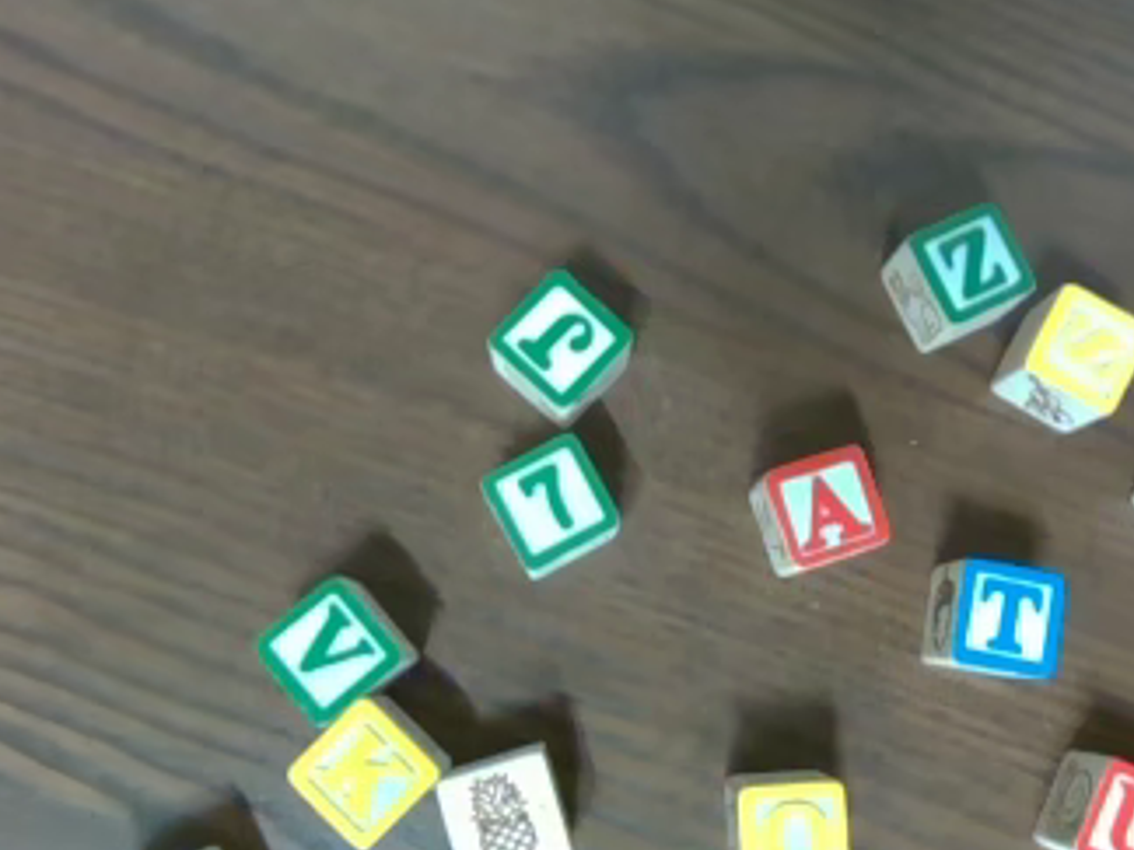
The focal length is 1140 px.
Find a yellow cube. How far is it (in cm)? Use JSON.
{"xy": [1083, 341], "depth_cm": 33.1}
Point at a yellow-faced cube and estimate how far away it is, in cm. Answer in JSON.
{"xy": [365, 767], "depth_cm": 30.5}
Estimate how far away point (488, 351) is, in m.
0.348
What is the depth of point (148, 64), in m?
0.349
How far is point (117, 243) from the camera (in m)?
0.343
